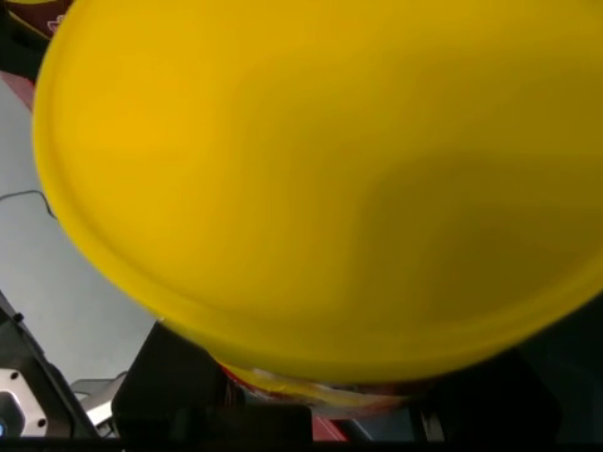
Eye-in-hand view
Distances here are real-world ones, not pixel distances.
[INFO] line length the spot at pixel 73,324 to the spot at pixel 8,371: 69 cm
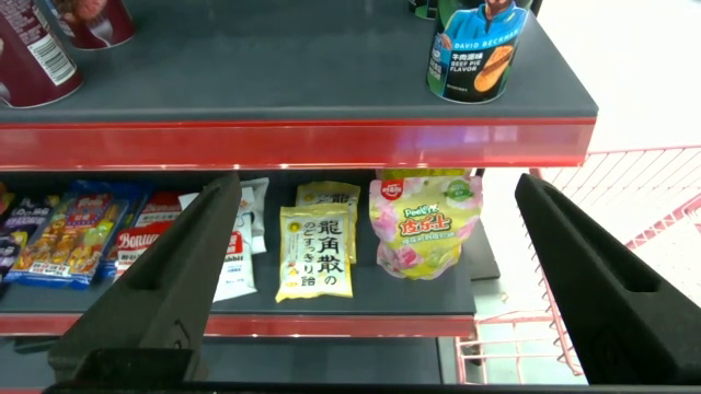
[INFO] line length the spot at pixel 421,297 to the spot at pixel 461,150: 47 cm
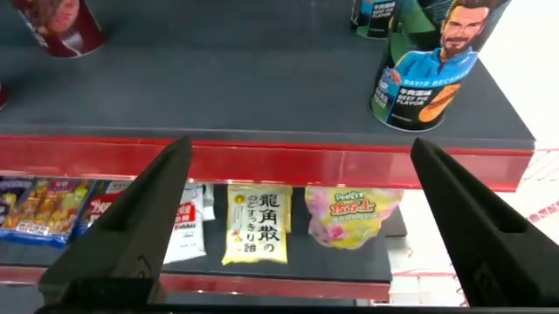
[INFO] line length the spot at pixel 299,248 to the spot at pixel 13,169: 55 cm
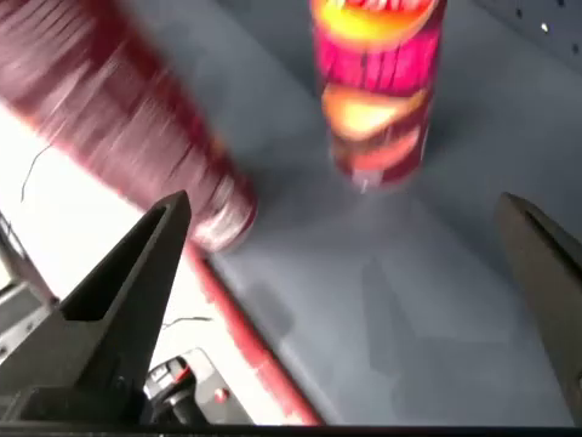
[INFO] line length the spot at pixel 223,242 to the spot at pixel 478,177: 18 cm
